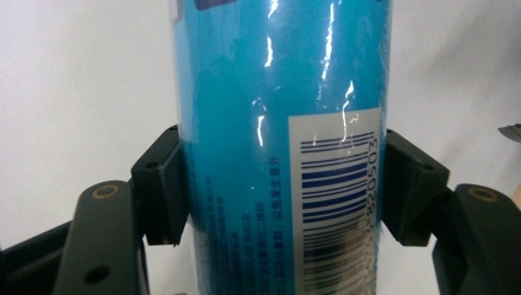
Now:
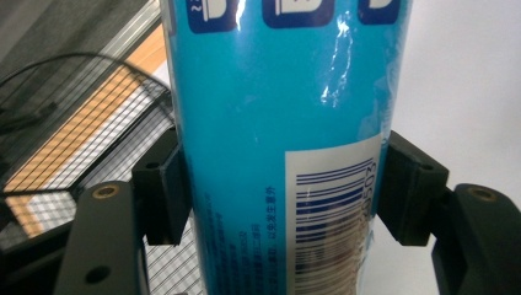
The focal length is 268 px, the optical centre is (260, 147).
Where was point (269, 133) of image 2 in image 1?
moved
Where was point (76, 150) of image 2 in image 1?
out of view
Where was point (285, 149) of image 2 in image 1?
moved
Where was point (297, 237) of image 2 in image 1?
moved
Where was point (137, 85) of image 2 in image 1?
out of view
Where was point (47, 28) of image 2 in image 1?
out of view
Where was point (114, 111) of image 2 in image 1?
out of view
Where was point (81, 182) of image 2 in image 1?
out of view
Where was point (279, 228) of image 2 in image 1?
moved
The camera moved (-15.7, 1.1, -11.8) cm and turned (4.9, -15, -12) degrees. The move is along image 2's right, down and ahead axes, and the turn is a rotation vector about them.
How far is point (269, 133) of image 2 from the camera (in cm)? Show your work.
Match in image 1: it moved, so can't triangulate
Estimated depth ≈ 6.4 cm
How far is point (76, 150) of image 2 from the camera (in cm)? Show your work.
Match in image 1: out of view, so can't triangulate
Estimated depth ≈ 36.5 cm
